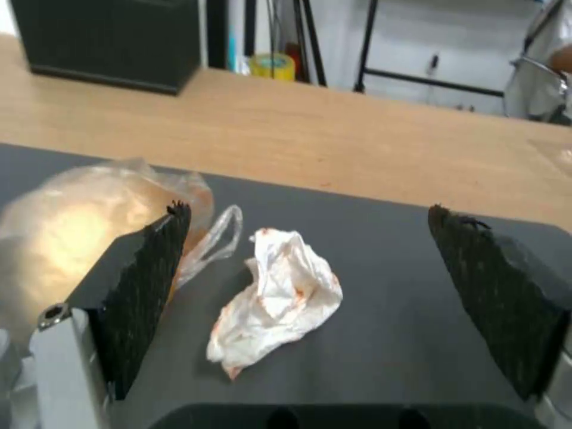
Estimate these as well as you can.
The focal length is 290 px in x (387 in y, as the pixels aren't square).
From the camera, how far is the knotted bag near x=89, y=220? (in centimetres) around 13.1 centimetres
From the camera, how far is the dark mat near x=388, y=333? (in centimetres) around 18.8 centimetres
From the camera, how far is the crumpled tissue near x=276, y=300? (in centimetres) around 15.9 centimetres
